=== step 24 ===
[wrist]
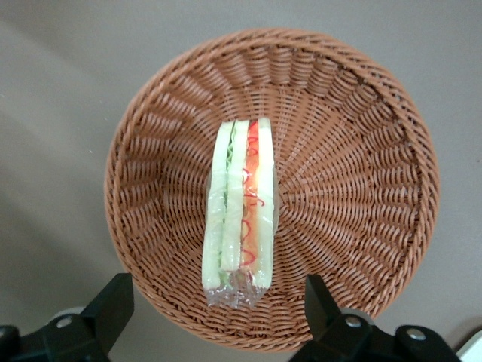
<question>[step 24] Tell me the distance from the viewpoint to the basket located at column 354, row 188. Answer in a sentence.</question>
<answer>The camera is 29.0cm from the basket located at column 354, row 188.</answer>
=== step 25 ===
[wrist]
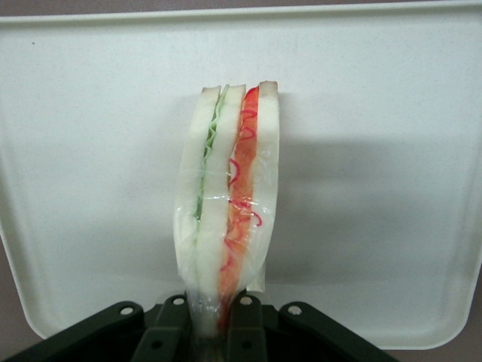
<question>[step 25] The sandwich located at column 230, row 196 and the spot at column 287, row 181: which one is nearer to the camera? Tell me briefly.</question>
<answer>Looks like the sandwich located at column 230, row 196.</answer>
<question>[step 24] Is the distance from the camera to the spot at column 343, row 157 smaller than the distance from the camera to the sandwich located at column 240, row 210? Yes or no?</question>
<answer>No</answer>
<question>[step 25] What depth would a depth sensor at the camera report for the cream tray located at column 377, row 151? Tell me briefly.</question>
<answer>Estimated at 21.2cm.</answer>
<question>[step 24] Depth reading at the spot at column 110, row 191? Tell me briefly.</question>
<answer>26.4cm, roughly.</answer>
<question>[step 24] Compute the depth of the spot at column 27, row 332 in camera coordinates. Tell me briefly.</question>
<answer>About 35.4cm from the camera.</answer>
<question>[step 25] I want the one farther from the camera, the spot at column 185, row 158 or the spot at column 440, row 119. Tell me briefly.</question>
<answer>The spot at column 440, row 119.</answer>
